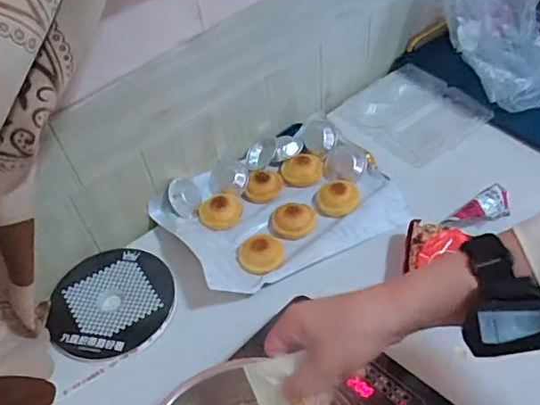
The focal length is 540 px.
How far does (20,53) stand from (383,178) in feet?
1.801

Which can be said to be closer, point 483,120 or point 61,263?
point 61,263

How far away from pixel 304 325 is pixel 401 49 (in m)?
0.807

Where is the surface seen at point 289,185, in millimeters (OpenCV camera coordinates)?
(30, -25, 866)

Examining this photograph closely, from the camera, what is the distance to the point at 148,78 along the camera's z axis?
2.377 ft

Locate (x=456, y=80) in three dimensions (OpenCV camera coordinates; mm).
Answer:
(324, -208, 967)

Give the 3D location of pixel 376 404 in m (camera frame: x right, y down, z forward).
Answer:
(0.115, 0.220, 0.567)

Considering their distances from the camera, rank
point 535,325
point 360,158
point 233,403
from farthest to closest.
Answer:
point 360,158, point 233,403, point 535,325

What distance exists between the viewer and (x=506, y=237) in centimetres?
39.1

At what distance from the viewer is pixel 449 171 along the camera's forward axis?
0.874 metres

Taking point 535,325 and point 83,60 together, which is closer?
point 535,325

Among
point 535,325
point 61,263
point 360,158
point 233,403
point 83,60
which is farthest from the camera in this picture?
point 360,158

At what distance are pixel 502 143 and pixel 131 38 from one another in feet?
1.967

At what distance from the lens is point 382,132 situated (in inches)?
36.64

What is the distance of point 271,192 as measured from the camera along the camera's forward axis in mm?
846

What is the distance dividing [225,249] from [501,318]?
0.479 metres

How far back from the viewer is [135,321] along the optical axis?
2.346 ft

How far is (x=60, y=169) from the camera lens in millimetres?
694

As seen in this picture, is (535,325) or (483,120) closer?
(535,325)

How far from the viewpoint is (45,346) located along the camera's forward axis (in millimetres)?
707

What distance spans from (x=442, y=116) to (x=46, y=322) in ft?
2.348

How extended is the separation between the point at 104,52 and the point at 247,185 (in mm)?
304

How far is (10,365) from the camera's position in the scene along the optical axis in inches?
27.33
